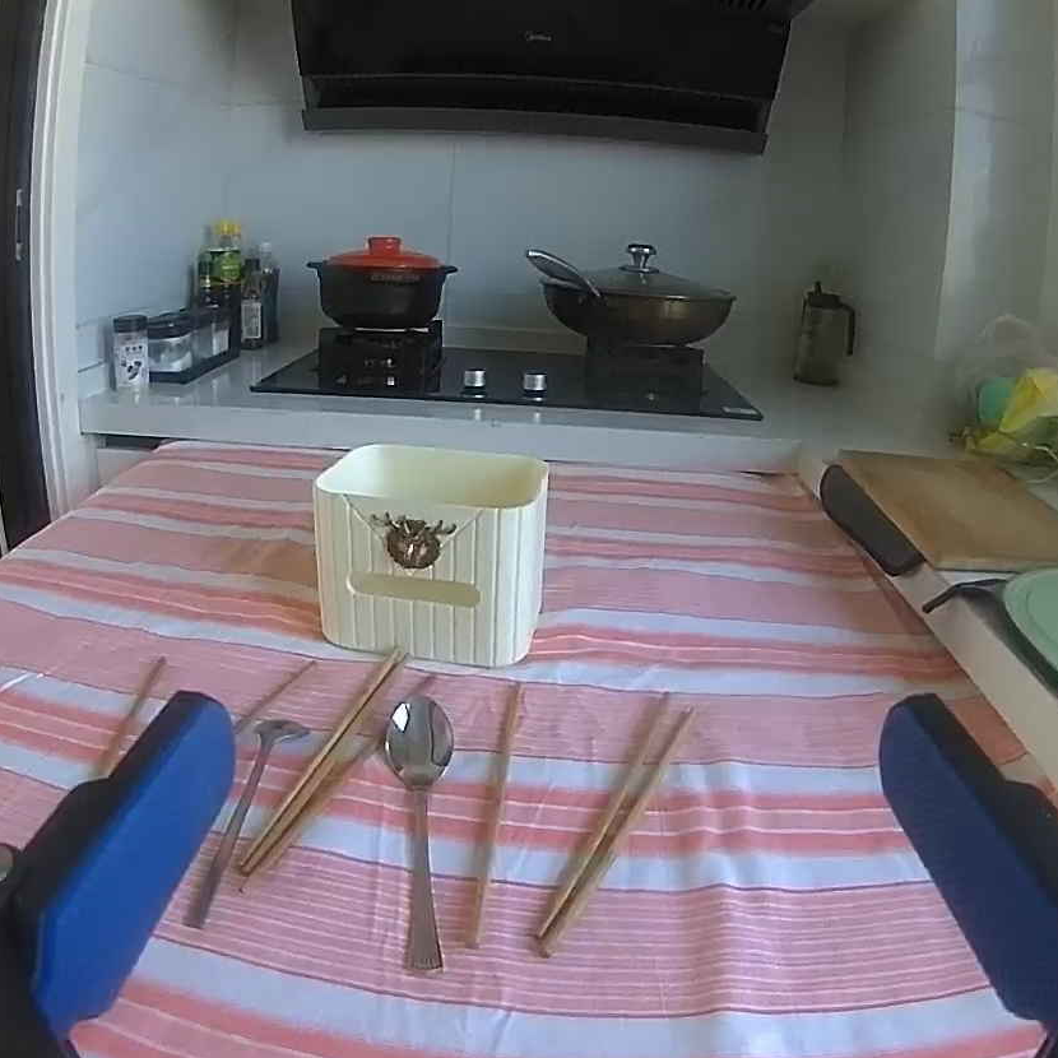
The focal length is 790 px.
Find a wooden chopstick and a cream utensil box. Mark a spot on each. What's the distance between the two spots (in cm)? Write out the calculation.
Wooden chopstick: pixel (514, 700), depth ≈ 51.2 cm
Cream utensil box: pixel (428, 546), depth ≈ 53.2 cm
Offset in the image plane ≈ 11.9 cm
Depth offset = 53.2 - 51.2 = 2.0 cm
Total distance = √(offset in the image plane² + depth offset²) = √(11.9² + 2.0²) = 12.1 cm
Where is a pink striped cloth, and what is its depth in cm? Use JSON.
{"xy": [769, 1040], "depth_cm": 26.0}
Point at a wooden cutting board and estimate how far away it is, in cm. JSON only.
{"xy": [960, 510], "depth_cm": 71.2}
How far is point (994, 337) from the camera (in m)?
1.02
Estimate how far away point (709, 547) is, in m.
0.78
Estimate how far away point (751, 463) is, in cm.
102.5
